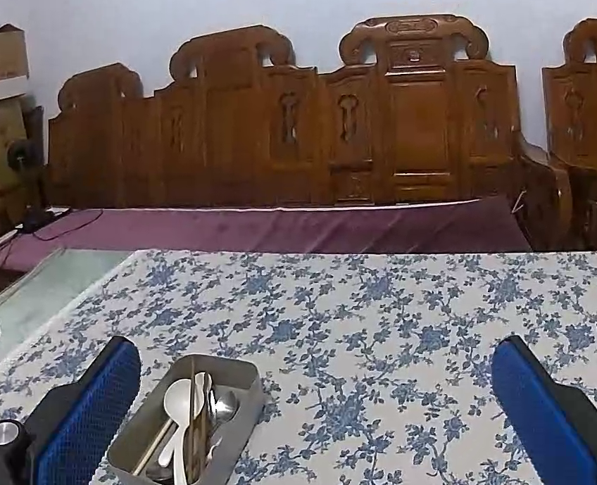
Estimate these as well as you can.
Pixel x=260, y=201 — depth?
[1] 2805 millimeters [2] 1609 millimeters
[2]
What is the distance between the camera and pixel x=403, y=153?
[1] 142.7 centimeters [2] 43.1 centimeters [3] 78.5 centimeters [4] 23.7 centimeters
[1]
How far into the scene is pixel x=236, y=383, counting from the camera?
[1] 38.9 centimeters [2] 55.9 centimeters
[2]
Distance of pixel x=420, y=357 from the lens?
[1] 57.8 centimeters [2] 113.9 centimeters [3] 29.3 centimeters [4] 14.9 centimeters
[1]
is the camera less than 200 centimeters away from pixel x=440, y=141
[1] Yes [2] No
[1]
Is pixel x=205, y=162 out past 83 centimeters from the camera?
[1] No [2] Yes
[2]
